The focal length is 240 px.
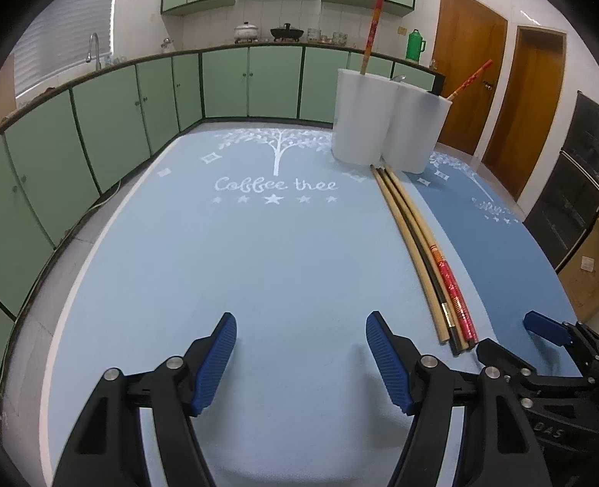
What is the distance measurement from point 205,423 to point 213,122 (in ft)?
7.870

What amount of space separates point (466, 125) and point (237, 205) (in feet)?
9.856

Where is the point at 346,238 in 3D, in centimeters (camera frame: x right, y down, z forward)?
(3.9, -0.4, 19.3)

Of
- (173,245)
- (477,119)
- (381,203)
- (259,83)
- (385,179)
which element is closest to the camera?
(173,245)

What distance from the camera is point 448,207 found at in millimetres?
249

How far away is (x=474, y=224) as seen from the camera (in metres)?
0.233

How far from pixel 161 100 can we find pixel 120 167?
594mm

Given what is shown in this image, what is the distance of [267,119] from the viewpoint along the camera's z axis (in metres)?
1.944

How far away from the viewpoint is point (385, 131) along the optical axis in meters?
0.261

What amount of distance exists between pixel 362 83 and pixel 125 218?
29.3 centimetres

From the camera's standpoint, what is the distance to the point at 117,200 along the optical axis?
1.043 meters

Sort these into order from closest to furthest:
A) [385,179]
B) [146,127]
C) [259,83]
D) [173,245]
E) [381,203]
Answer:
[173,245]
[381,203]
[385,179]
[146,127]
[259,83]

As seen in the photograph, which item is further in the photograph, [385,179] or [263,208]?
[385,179]

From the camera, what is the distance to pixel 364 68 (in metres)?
0.199

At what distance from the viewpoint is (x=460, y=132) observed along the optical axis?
206.7cm

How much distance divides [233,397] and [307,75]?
6.898 feet

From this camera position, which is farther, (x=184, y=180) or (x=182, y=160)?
(x=182, y=160)

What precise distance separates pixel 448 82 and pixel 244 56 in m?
2.071

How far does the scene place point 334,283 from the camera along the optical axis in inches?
6.35

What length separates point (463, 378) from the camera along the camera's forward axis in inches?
2.52

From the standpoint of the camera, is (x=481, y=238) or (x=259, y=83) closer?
(x=481, y=238)

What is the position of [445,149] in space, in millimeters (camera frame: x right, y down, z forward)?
(1588, -1039, 2059)

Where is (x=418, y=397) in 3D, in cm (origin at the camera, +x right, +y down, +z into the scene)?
(4.0, 5.0, 5.8)
